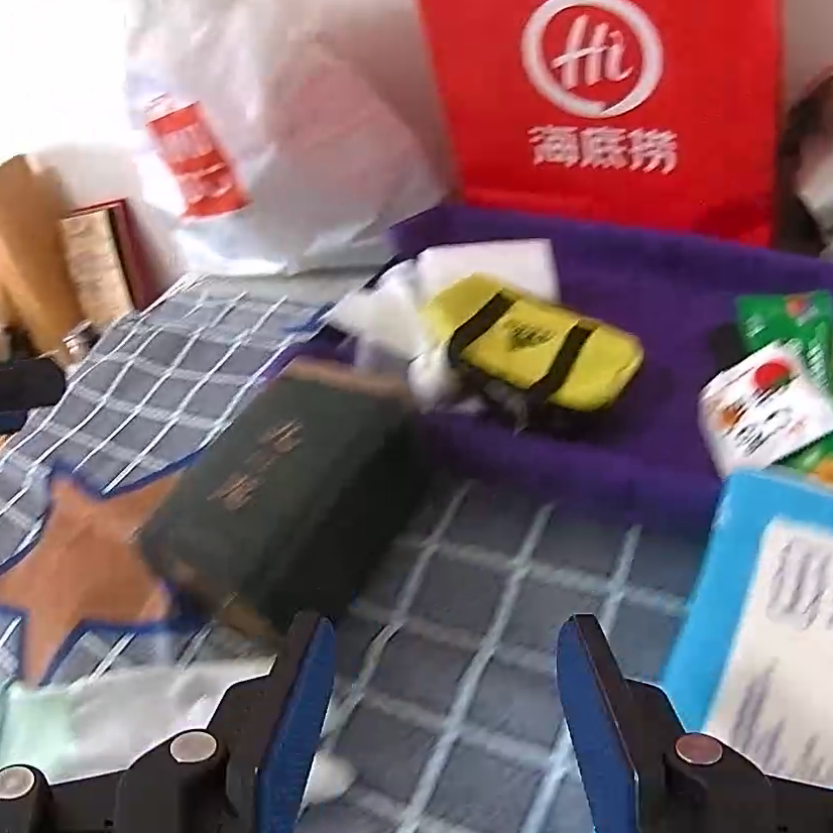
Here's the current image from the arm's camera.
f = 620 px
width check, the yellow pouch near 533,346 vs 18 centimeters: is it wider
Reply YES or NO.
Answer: NO
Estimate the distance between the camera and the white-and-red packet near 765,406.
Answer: 27.2 centimeters
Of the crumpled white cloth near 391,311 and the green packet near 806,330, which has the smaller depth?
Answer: the green packet
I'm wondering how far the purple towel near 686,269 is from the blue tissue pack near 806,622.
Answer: 27.5 centimeters
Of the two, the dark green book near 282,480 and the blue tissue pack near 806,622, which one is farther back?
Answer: the dark green book
